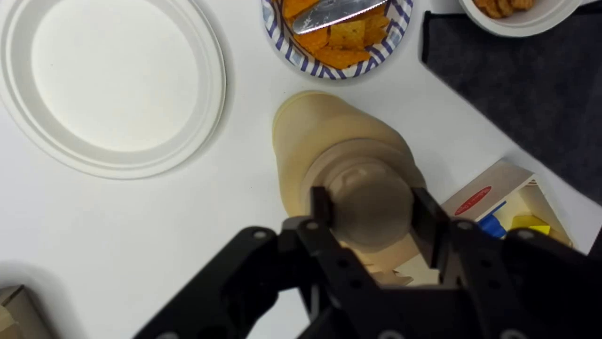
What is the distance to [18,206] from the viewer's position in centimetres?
40.1

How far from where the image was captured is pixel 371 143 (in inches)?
6.97

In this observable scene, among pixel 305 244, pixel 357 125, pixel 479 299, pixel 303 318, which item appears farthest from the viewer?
pixel 303 318

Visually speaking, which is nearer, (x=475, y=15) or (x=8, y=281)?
(x=475, y=15)

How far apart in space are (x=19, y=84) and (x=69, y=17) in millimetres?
87

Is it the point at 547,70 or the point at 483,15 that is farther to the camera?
the point at 547,70

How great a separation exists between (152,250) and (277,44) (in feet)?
0.97

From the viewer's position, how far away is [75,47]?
0.35 m

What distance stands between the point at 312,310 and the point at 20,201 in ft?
1.44

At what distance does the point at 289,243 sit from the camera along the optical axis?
123 millimetres

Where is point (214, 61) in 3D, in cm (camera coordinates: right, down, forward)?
(-9.4, -11.4, 36.2)

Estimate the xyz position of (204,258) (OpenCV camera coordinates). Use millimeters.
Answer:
(-128, 114, 447)

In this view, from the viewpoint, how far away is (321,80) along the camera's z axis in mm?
391

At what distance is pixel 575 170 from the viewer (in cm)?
45.6

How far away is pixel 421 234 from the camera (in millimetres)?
150

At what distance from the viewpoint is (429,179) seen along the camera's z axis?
1.464 feet

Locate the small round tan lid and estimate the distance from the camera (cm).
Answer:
(372, 207), 15.3 cm

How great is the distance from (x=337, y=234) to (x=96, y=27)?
345 millimetres
